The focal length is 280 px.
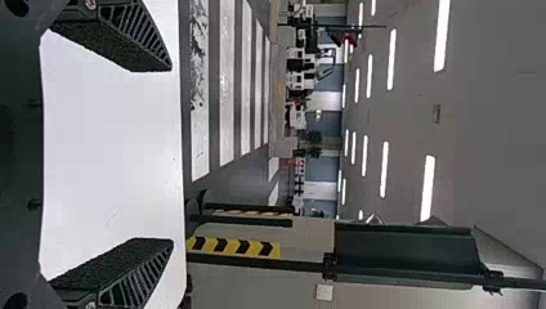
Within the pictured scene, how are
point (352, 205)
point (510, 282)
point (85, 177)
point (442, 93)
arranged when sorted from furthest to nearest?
point (352, 205) → point (442, 93) → point (510, 282) → point (85, 177)

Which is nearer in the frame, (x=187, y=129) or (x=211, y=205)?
(x=187, y=129)

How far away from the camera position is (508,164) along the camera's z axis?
2.370 m

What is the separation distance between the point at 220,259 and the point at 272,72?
565.5 centimetres

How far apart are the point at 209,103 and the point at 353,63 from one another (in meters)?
8.027

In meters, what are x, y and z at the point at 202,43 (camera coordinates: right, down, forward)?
(-0.677, -1.002, 2.530)

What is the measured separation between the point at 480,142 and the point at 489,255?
114.6 cm

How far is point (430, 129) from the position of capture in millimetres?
3937

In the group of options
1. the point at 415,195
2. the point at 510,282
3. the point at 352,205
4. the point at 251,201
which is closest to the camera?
the point at 510,282

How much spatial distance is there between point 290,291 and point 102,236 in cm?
218.7

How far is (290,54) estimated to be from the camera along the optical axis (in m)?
8.742

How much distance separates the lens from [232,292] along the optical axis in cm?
234.4

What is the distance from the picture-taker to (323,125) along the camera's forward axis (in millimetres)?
11209

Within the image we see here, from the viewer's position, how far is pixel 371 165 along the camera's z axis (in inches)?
300.62

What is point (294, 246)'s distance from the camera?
229.4 cm

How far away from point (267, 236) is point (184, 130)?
1.133 metres

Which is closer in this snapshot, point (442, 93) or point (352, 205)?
point (442, 93)

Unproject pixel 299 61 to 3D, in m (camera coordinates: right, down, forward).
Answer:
(0.700, -2.935, 8.888)

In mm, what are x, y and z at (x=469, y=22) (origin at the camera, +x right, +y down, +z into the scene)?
(2132, -1455, 3078)

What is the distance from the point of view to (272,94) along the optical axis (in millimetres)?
6726

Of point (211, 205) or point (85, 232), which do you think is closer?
point (85, 232)

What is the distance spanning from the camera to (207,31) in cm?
263.2

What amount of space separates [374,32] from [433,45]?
4110 mm
